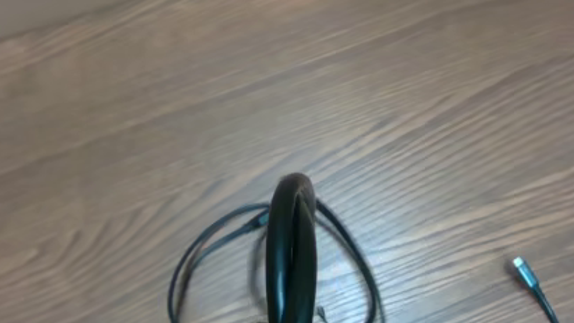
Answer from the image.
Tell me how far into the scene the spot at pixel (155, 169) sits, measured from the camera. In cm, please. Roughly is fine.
46
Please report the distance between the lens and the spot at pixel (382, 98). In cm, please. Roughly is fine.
49
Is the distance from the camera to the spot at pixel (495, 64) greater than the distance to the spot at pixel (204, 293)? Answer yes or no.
Yes.
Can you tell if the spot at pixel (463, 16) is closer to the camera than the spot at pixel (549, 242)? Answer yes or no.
No.
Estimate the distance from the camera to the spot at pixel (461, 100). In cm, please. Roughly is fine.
48
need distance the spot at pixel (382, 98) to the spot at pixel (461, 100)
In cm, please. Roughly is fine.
8
